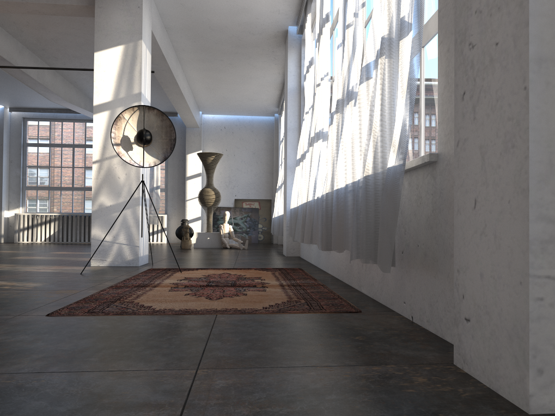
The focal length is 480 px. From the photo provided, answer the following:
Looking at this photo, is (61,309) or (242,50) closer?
(61,309)

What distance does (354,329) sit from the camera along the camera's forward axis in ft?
7.75

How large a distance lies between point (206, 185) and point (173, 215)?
343 cm

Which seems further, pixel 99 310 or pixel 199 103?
pixel 199 103

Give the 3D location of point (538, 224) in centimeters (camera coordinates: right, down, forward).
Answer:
(72, 4, 129)

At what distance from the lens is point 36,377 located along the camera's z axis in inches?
63.8

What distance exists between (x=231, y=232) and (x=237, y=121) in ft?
16.1

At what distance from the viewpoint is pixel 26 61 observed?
31.8 feet

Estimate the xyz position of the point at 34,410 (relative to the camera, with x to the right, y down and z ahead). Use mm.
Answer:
(-660, 552, 1329)

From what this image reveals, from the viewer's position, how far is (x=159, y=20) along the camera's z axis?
8028mm

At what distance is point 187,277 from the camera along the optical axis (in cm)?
477

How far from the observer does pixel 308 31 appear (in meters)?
7.08

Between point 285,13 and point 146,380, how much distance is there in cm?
734

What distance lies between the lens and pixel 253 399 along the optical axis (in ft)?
4.61

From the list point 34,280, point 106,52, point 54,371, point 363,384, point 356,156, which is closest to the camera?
point 363,384

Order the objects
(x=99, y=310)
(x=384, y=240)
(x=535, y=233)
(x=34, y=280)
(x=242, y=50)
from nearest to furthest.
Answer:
(x=535, y=233), (x=384, y=240), (x=99, y=310), (x=34, y=280), (x=242, y=50)

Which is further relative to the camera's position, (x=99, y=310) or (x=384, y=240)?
(x=99, y=310)

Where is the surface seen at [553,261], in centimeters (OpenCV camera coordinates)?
(76, 15, 129)

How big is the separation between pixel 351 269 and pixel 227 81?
27.8 ft

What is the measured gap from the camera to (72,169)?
14.9 meters

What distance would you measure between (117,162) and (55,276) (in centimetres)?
185

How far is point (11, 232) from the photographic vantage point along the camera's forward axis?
1471cm

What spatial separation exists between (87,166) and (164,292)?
1240cm
